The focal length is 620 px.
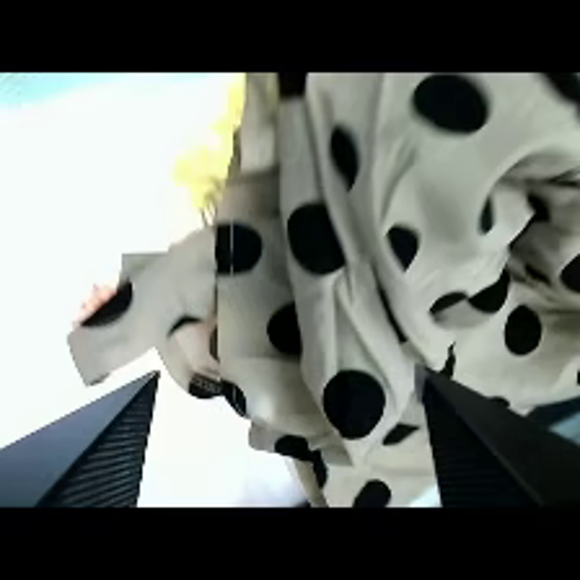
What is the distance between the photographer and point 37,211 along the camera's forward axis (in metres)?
0.279

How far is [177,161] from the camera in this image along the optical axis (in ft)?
0.969

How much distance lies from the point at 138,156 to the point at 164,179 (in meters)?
0.016

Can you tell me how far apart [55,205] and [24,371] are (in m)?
0.081

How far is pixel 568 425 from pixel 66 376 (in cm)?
34.1

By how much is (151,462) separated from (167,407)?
0.106ft

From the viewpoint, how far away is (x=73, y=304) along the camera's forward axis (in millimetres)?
297

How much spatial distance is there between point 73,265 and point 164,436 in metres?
0.106

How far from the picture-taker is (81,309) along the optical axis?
0.299 metres

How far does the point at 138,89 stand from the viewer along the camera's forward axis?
282mm

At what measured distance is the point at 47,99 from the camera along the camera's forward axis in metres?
0.267

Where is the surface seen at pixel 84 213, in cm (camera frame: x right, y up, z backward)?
(-8.6, 4.0, -28.7)

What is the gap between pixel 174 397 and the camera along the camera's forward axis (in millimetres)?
332

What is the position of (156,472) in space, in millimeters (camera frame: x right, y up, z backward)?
(-62, -94, -341)

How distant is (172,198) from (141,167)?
0.020m

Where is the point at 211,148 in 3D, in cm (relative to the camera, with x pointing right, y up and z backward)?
(-2.8, 7.3, -29.9)

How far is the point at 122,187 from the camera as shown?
290mm

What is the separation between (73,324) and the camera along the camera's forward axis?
300mm
